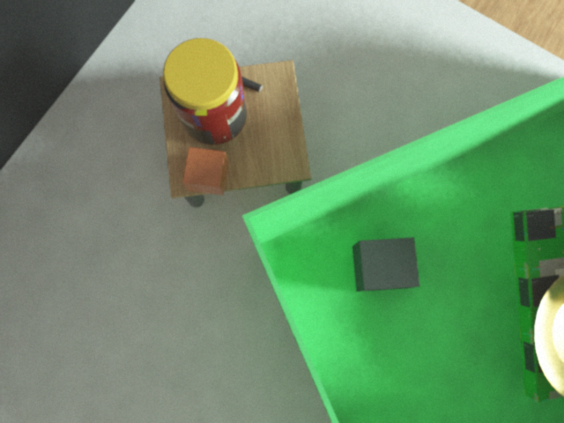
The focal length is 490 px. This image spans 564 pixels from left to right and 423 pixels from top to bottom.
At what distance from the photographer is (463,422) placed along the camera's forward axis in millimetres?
661

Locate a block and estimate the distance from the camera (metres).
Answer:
(205,171), 0.580 metres

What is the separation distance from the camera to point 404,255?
0.640m

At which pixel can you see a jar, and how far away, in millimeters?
[205, 90], 515 millimeters

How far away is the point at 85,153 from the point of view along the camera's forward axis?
73.3cm

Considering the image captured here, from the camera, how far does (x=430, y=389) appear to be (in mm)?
669

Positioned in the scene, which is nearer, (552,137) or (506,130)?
(506,130)

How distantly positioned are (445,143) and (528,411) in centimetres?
39.2

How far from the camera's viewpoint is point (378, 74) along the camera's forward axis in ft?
2.499

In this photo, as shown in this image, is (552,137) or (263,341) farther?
(552,137)

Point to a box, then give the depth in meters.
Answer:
[385, 264], 0.638 meters

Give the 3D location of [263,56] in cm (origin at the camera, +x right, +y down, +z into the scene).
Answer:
(-3.0, -24.2, 76.6)

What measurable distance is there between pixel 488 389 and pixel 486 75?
0.467 meters

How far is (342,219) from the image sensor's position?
28.10 inches

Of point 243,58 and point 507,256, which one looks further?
point 243,58

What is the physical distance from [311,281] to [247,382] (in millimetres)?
164

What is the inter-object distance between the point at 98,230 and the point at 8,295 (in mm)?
152

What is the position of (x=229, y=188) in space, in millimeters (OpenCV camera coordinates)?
(-67, -30, 622)

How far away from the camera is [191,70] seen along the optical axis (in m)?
0.519

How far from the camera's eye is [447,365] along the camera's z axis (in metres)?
0.676
